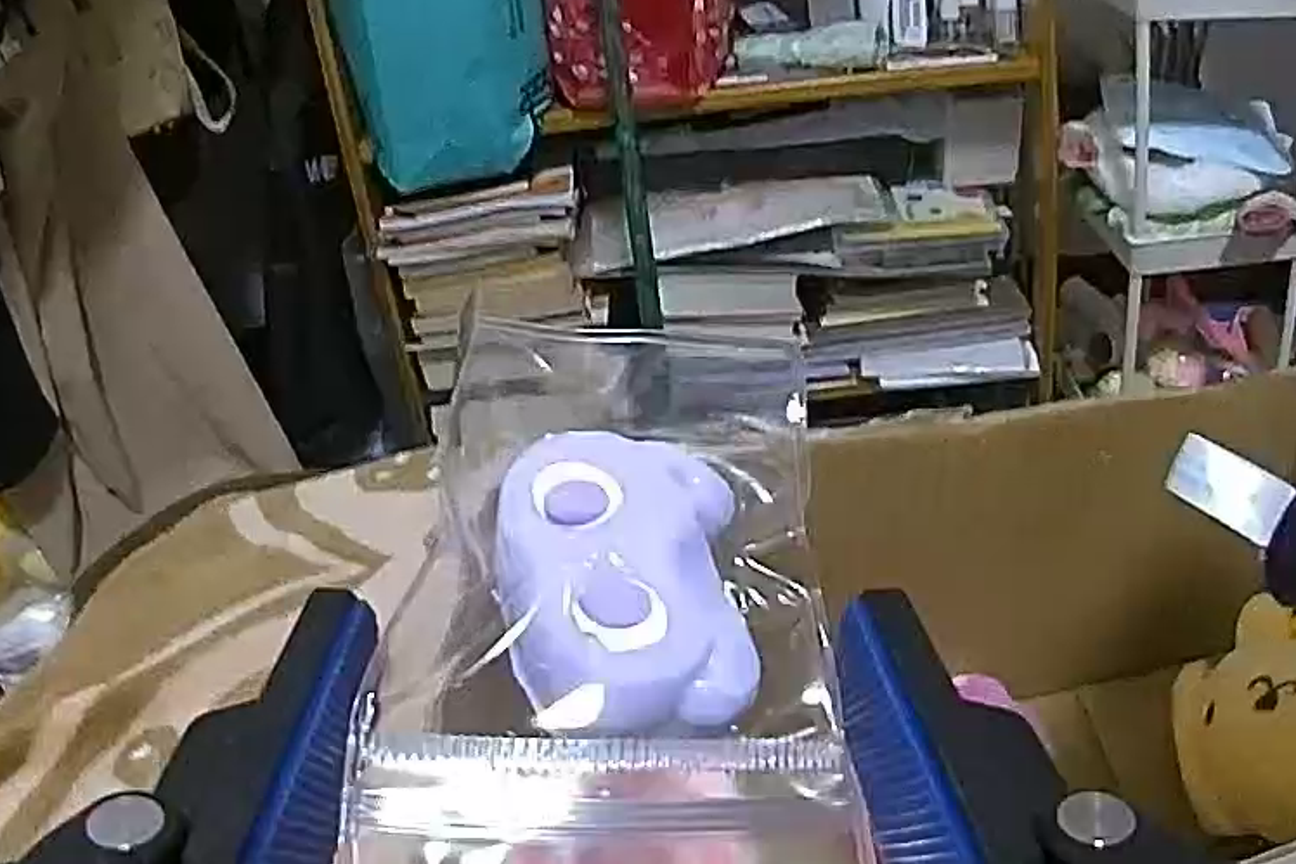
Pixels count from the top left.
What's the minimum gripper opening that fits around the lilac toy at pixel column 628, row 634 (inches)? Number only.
1.0

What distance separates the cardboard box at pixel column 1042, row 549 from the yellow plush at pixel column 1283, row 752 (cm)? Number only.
9.3

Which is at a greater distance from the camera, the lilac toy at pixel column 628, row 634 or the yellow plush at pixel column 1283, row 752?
yellow plush

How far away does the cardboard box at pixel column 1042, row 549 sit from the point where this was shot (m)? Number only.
0.279

